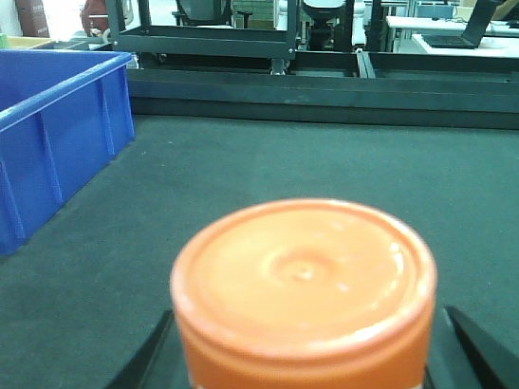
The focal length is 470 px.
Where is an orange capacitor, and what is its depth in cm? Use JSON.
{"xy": [305, 285], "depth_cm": 8.1}
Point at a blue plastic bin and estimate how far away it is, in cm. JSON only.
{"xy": [52, 133], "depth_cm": 67.7}
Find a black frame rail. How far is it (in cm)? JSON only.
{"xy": [379, 89], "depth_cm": 109.1}
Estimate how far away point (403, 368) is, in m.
0.07
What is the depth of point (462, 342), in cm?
10.1
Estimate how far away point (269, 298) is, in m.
0.08
